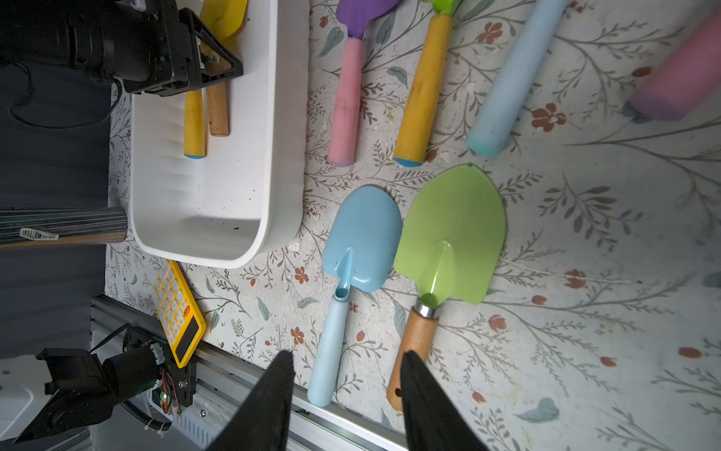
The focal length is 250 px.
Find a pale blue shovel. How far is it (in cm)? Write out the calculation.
Pixel: (359, 252)
Endpoints: (310, 401), (380, 189)
Span in pixels = √((380 − 310)² + (401 − 189)²) = 223 px
True span ≈ 20.0 cm
Depth = focal length × true span ÷ span in pixels = 250 × 20.0 ÷ 223 = 22.4 cm
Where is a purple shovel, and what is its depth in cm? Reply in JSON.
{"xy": [346, 116], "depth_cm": 22.8}
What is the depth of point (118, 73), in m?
0.220
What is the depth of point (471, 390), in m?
0.200
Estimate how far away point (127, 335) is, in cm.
45.9
